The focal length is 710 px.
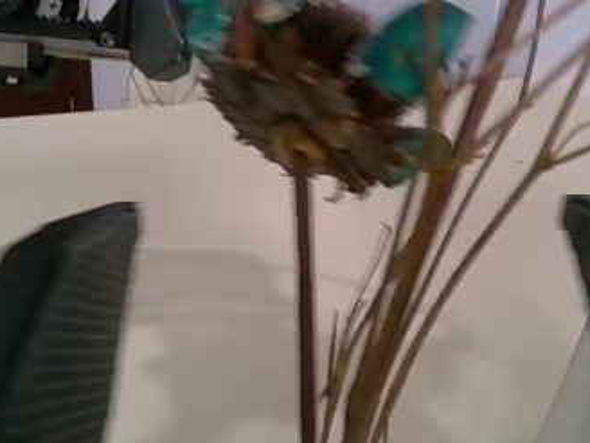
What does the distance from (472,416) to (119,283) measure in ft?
0.762

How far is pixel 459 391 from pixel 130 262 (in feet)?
0.775

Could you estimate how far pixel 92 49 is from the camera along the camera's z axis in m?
0.223

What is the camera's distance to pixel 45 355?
0.067 m

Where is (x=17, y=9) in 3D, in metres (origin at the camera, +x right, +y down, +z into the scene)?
(-0.086, -0.065, 0.215)

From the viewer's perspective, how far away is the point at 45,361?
0.067 m

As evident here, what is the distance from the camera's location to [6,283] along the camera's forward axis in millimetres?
72

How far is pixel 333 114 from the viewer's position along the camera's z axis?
9.9 centimetres

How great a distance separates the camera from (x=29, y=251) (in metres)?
0.078

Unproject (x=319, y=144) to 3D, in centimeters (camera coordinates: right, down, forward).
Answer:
(0.4, -1.1, 10.3)

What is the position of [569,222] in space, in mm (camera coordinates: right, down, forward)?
(41, 0, 105)

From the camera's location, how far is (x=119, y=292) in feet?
0.308

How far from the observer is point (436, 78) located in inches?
3.84

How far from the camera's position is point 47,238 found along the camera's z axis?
8.1 cm
